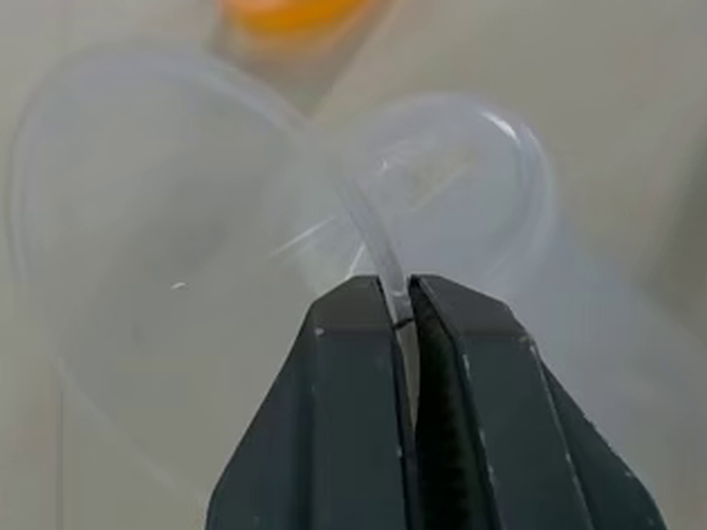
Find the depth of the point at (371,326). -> approx. 0.077 metres
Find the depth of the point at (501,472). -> approx. 0.063 metres
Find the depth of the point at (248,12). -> approx. 0.415 metres
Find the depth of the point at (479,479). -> approx. 0.064 metres
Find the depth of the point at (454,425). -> approx. 0.070 metres
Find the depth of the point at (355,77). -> approx. 0.390 metres
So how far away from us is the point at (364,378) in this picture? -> approx. 0.070 metres
